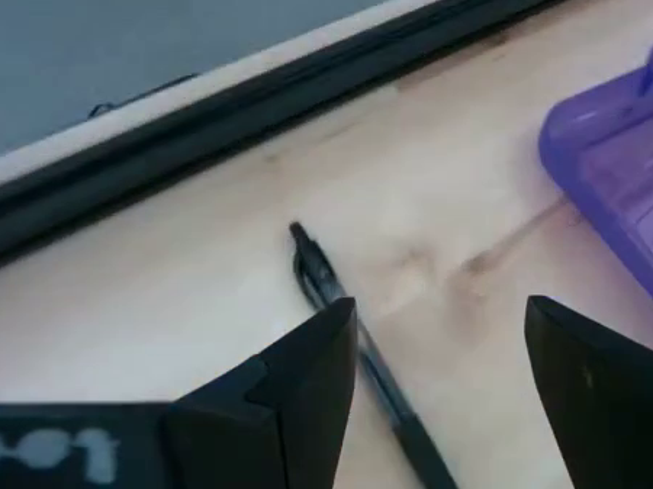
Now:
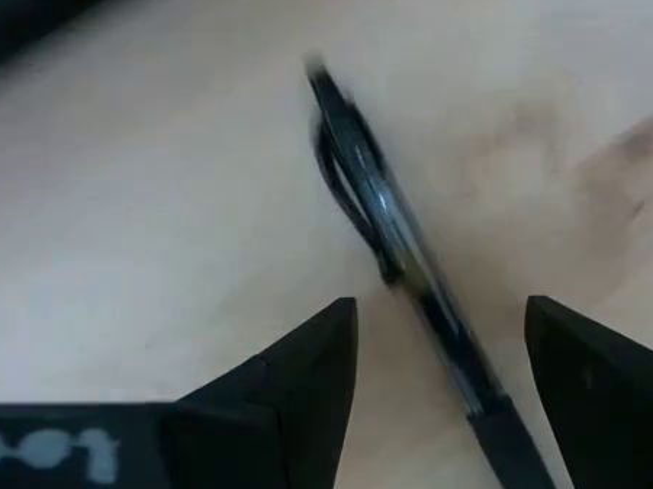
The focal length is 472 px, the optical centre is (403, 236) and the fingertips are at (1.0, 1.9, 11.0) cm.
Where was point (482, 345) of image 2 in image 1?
[397, 384]
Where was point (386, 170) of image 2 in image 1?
[337, 280]
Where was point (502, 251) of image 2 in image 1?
[405, 327]
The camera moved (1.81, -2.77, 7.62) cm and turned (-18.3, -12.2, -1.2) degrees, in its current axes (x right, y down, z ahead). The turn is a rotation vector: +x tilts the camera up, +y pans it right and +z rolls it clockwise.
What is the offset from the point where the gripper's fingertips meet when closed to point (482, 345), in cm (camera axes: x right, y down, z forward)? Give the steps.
Same point in image 1: (397, 384)
Lens distortion: small
Without the rotation = (397, 384) rotated by (18.3, 12.2, 1.2) degrees = (496, 230)
Shift in y = 230 − 345 = -115 px
Pixels from centre = 230 − 236 = -6 px
Depth = (focal length × move down − pixels from centre × move ahead) ÷ shift = (472 × (-2.77) − (-6) × 7.62) ÷ (-115) = (-1307.44 − (-45.72)) ÷ (-115) = -1261.72 ÷ (-115) = 11.0 cm
Right of the camera = (x − centre x) × depth ÷ focal length = (482 − 403) × 11.0 ÷ 472 = 1.8 cm
Down from the camera = (y − centre y) × depth ÷ focal length = (345 − 236) × 11.0 ÷ 472 = 2.5 cm
Offset = (right, down, depth) − fingertips = (1.8, 2.5, 11.0) − (1.0, 1.9, 11.0) = (0.8, 0.6, 0.0) cm
Between the fingers? yes
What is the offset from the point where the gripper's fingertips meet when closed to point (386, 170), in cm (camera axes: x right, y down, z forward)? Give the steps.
Same point in image 1: (337, 280)
Lens distortion: small
Without the rotation = (337, 280) rotated by (18.3, 12.2, 1.2) degrees = (439, 127)
Shift in x = 439 − 386 = 53 px
Pixels from centre = 439 − 403 = 36 px
Depth = (focal length × move right − pixels from centre × move ahead) ÷ shift = (472 × 1.81 − 36 × 7.62) ÷ 53 = (854.32 − 274.32) ÷ 53 = 580 ÷ 53 = 10.9 cm
Right of the camera = (x − centre x) × depth ÷ focal length = (386 − 403) × 10.9 ÷ 472 = -0.4 cm
Down from the camera = (y − centre y) × depth ÷ focal length = (170 − 236) × 10.9 ÷ 472 = -1.5 cm
Offset = (right, down, depth) − fingertips = (-0.4, -1.5, 10.9) − (1.0, 1.9, 11.0) = (-1.4, -3.4, -0.1) cm
Between the fingers? no
